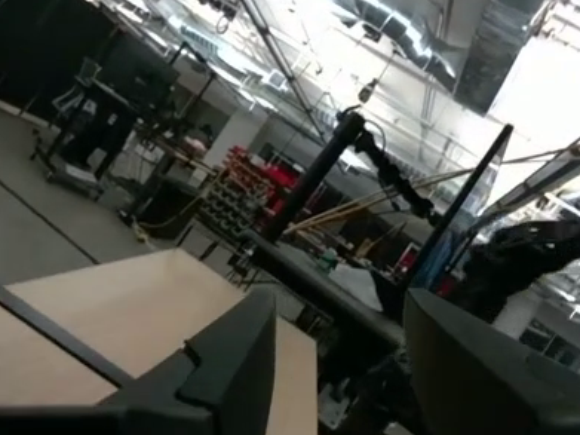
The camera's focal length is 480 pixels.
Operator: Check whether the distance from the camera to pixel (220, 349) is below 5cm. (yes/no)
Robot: no
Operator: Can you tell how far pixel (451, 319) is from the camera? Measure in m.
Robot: The depth is 0.084m.
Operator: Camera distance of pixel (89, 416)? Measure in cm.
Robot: Its depth is about 3.5cm.
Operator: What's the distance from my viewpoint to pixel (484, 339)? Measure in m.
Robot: It's about 0.077m away.
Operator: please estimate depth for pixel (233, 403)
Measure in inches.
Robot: I'd say 2.5in.
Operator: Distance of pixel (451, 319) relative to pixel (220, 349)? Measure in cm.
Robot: Around 4.1cm, point to point.
